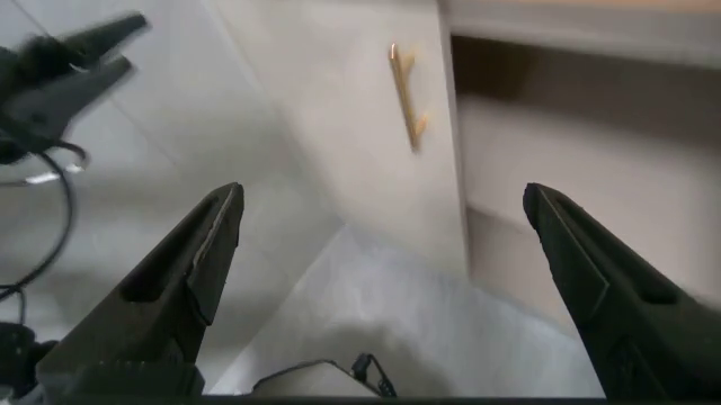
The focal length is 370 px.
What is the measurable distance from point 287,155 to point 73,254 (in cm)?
40.5

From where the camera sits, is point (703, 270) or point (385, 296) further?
point (385, 296)

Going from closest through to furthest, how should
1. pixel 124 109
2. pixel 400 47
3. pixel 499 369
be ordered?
pixel 400 47 → pixel 124 109 → pixel 499 369

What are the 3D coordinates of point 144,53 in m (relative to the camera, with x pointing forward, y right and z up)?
(0.528, -0.311, 0.213)

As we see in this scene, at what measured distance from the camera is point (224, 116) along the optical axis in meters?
0.65

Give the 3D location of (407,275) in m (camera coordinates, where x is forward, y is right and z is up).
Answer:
(0.980, 0.126, -0.198)

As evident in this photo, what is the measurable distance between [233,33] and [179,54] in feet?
0.29

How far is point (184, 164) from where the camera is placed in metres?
0.64

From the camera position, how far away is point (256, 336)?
1.04 metres

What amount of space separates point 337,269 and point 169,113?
63.3cm

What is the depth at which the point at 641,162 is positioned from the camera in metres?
0.56

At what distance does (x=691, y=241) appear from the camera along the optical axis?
0.48 m

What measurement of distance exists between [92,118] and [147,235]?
0.23 meters

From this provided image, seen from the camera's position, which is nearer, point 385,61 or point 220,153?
point 385,61

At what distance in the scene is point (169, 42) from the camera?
0.54m

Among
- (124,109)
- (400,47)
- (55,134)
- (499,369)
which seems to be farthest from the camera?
(499,369)

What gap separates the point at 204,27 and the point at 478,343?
2.718ft

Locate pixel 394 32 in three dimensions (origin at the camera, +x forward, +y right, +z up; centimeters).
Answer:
(34.2, 3.3, 15.7)

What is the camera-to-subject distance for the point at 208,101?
0.62m

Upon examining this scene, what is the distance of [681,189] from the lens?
1.711 feet

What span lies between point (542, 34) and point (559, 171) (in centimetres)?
38.8

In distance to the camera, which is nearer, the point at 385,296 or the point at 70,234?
the point at 70,234

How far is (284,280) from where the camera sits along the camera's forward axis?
0.99 metres
